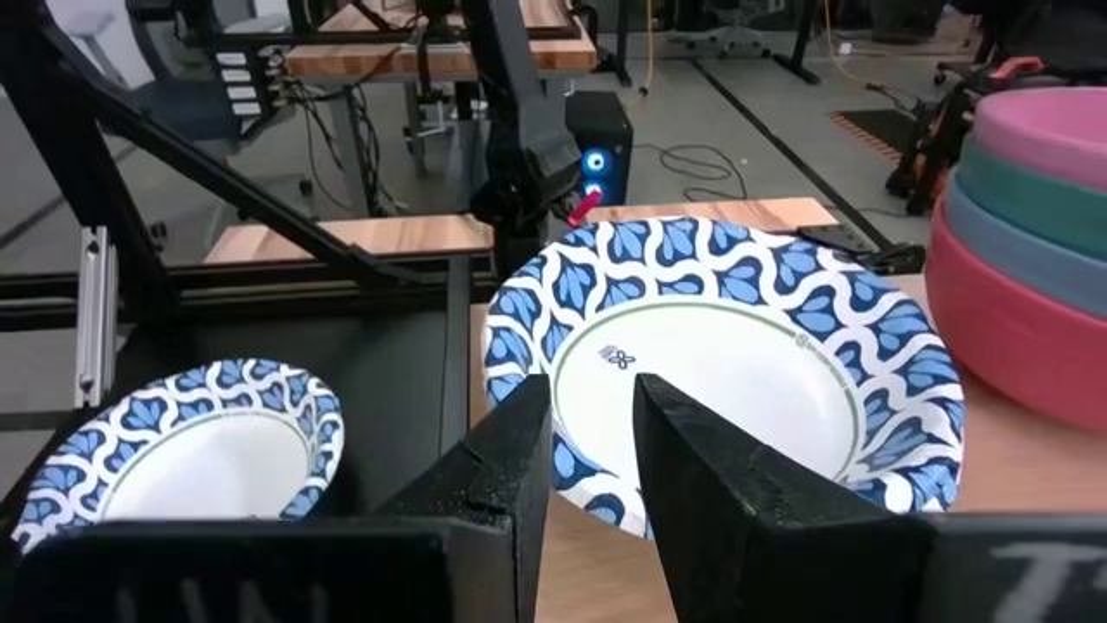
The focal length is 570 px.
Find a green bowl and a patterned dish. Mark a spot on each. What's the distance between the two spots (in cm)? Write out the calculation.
Green bowl: at (1059, 210), depth ~ 19.7 cm
Patterned dish: at (217, 447), depth ~ 41.9 cm
Gap across the image ~ 45.3 cm
Depth gap = 41.9 - 19.7 = 22.2 cm
Straight-line distance = sqrt(gap across the image**2 + depth gap**2) = sqrt(45.3**2 + 22.2**2) = 50.4 cm
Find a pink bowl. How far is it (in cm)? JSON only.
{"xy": [1024, 340], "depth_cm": 21.8}
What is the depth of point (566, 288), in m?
0.272
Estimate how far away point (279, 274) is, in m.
0.594
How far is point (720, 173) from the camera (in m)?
2.973
